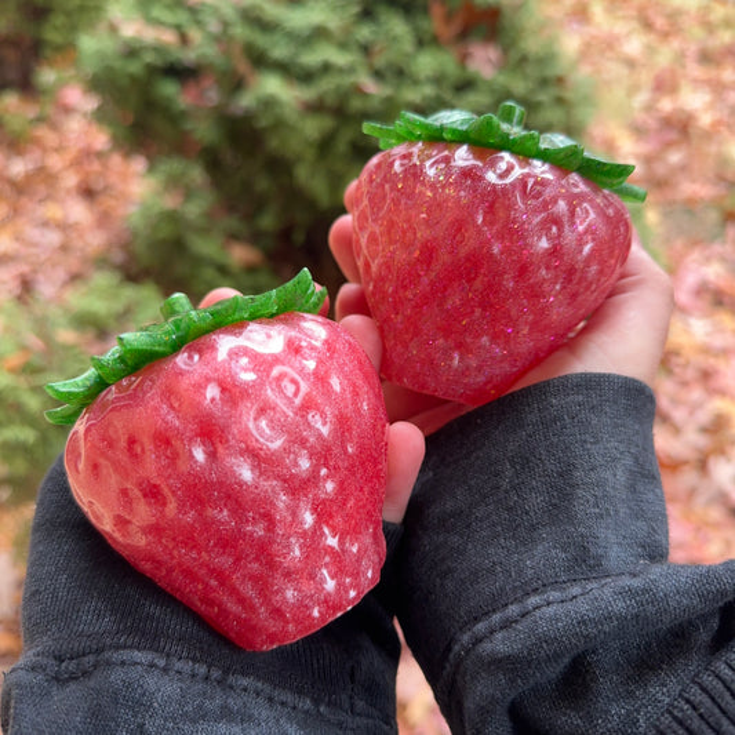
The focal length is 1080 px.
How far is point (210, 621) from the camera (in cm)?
26.3
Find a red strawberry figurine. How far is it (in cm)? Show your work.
Pixel: (237, 459)
Opposite edges: (163, 310), (326, 622)
Span in the image = √((326 - 163)² + (622 - 310)²) = 352 px
Actual span ≈ 8.0 cm
Distance = focal length · actual span / span in the image = 1080 · 8.0 / 352 = 24.5 cm
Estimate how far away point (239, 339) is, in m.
0.245
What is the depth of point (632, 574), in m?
0.262
